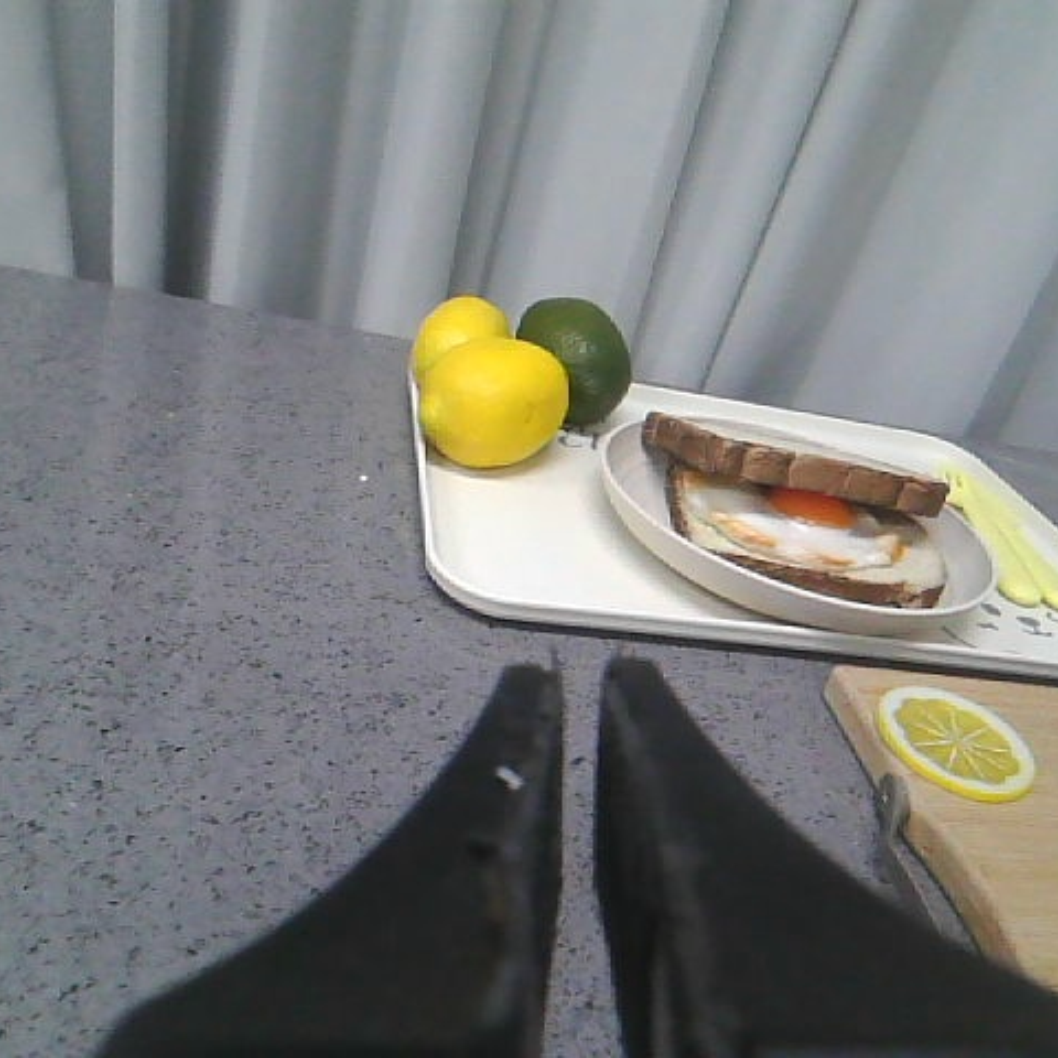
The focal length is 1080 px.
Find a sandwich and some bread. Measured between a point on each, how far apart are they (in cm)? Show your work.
Sandwich: pixel (818, 519), depth ~ 52.2 cm
Bread: pixel (827, 472), depth ~ 51.0 cm
Difference in the image plane ~ 2.2 cm
Depth difference = 52.2 - 51.0 = 1.2 cm
Distance = sqrt(difference in the image plane**2 + depth difference**2) = sqrt(2.2**2 + 1.2**2) = 2.5 cm
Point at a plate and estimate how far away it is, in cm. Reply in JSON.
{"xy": [646, 523], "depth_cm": 48.1}
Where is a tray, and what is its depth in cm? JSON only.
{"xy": [527, 541], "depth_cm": 49.6}
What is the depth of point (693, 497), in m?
0.516
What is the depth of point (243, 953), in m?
0.066
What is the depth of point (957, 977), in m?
0.063
